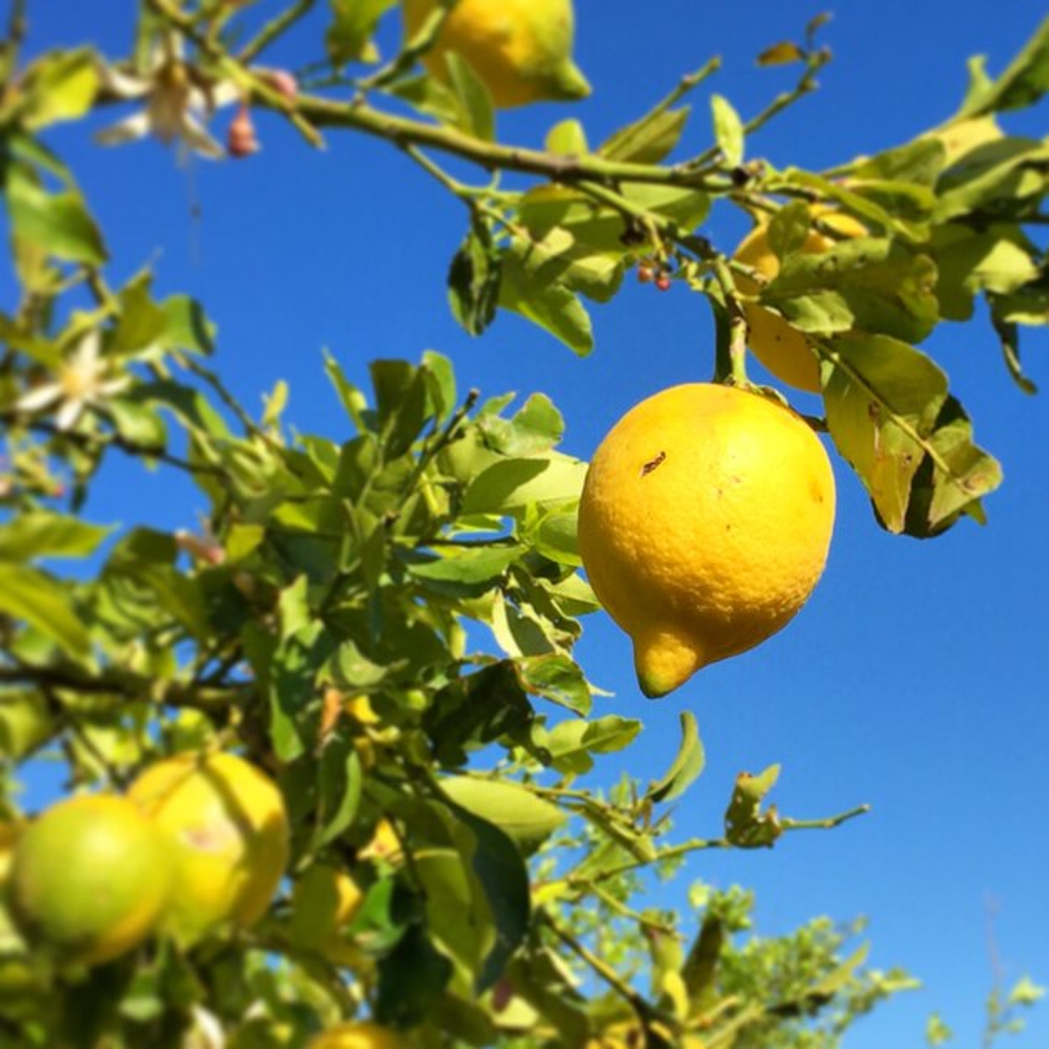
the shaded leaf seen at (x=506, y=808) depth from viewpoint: 696 mm
